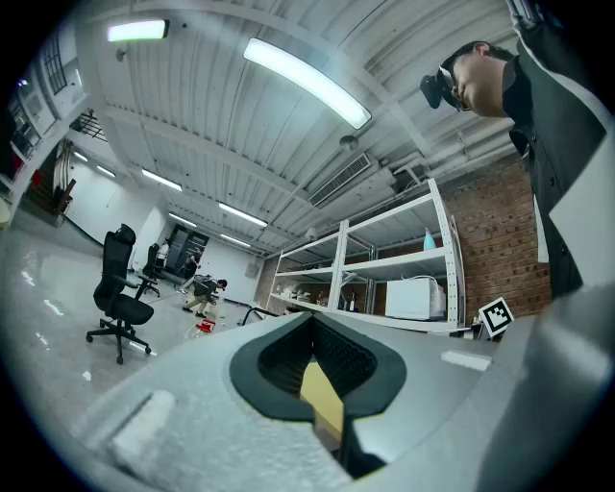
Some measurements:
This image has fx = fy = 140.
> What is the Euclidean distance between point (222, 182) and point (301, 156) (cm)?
I get 192.7 cm.
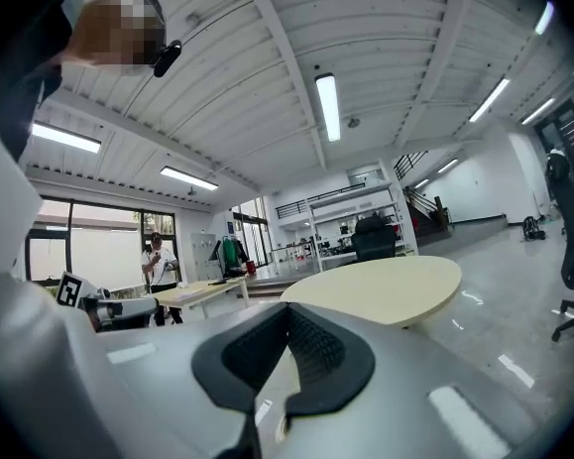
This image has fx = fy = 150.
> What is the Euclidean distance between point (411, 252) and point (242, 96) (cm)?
I get 370.4 cm.
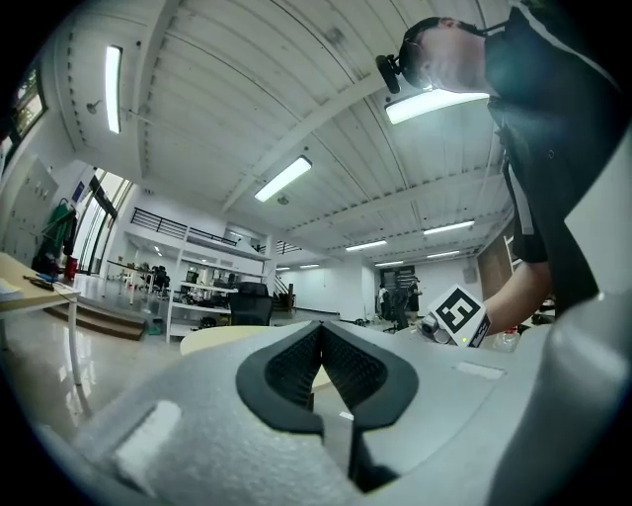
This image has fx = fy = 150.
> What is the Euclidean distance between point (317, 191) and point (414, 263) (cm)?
I get 512.5 cm.
